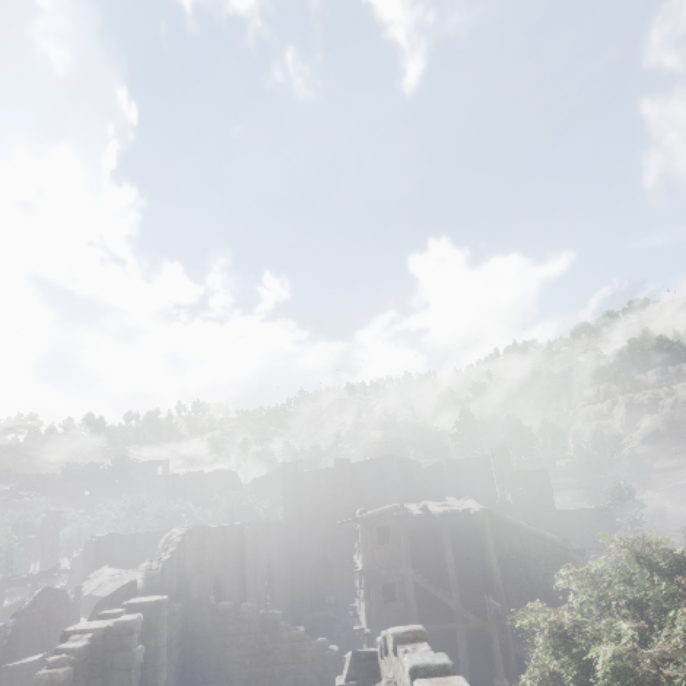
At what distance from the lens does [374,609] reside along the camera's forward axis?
2286 cm

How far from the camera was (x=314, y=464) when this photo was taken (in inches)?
2786

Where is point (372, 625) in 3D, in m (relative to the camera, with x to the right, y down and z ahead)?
(1.51, 14.55, 22.53)

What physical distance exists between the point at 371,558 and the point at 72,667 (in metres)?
14.9

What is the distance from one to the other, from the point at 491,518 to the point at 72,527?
73.6 meters

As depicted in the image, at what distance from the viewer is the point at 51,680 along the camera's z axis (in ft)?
38.7

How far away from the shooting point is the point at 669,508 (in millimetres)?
68184

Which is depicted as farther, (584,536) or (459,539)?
(584,536)

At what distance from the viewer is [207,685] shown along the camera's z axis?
2101 cm

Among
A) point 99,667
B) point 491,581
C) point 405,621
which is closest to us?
point 99,667

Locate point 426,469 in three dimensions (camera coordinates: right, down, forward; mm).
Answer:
(8848, 14017, 48371)

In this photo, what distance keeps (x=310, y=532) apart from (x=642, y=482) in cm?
6640

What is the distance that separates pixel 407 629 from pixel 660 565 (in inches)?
265

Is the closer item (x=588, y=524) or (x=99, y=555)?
(x=99, y=555)

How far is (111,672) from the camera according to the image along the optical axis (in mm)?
13654

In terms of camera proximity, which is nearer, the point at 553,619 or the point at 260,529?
the point at 553,619

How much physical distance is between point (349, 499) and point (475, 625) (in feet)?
59.1

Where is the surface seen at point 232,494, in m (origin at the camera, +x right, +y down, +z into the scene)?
(-13.32, 19.05, 55.13)

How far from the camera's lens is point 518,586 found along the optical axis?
25.2 meters

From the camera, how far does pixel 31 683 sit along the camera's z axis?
2086 cm

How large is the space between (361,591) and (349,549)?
13.2m

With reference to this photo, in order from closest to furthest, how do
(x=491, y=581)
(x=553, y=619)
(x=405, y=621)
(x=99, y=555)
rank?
1. (x=553, y=619)
2. (x=405, y=621)
3. (x=491, y=581)
4. (x=99, y=555)

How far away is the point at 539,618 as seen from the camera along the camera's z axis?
1076 centimetres
